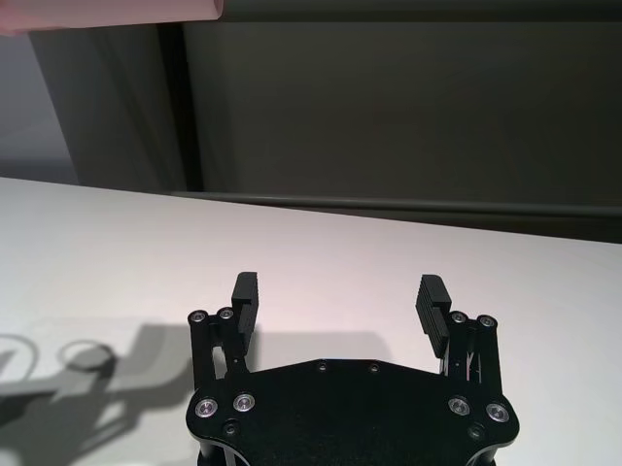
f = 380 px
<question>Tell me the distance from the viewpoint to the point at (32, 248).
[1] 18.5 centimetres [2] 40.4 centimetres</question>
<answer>[2] 40.4 centimetres</answer>
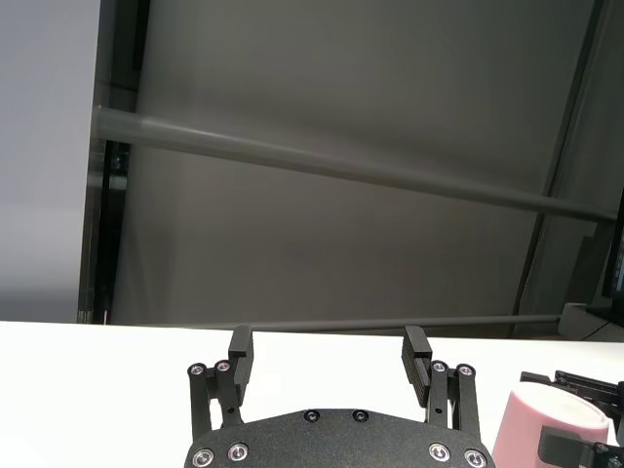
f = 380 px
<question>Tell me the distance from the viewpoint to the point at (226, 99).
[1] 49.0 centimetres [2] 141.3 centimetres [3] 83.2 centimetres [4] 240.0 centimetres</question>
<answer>[3] 83.2 centimetres</answer>
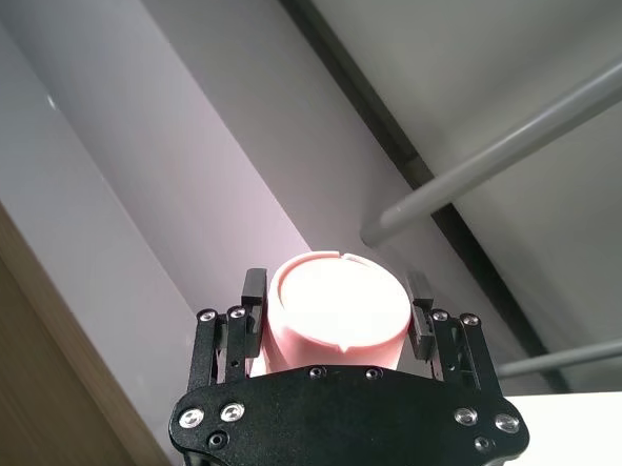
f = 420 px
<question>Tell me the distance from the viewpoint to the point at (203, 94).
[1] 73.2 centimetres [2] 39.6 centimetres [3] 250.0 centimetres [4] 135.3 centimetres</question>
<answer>[1] 73.2 centimetres</answer>
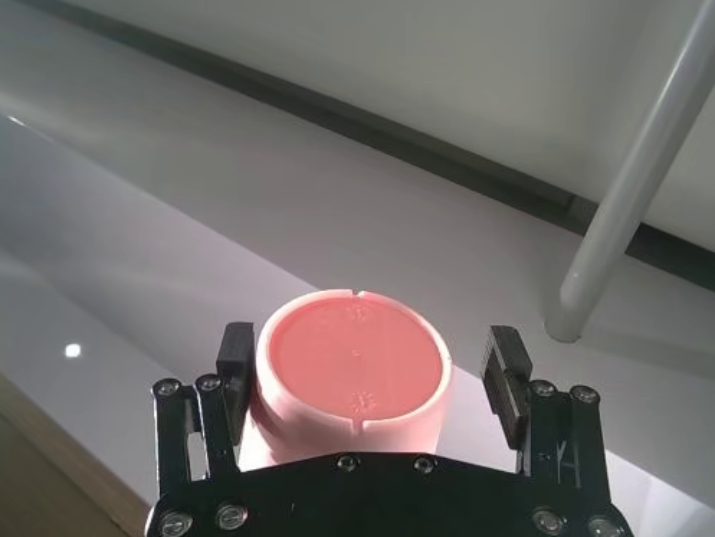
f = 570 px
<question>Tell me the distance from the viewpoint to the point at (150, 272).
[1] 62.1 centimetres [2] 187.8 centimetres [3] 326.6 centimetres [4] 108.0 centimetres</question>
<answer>[4] 108.0 centimetres</answer>
